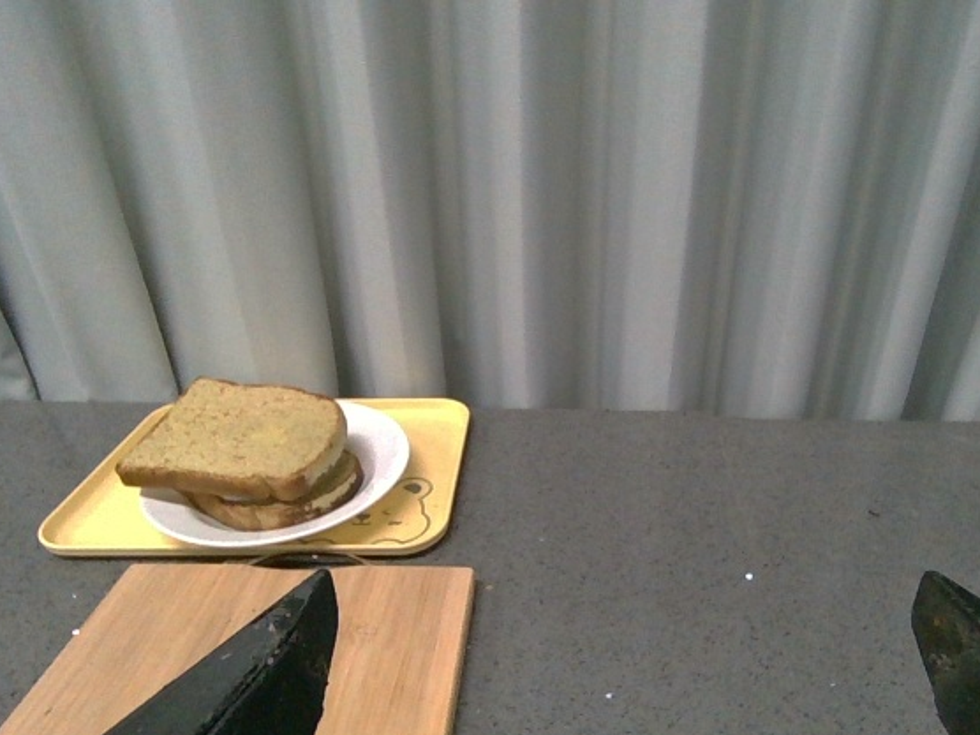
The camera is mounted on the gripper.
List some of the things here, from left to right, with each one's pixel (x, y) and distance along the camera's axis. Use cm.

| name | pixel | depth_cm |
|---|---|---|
| yellow tray | [103, 517] | 56.2 |
| bread sandwich | [245, 457] | 49.5 |
| white plate | [381, 446] | 59.7 |

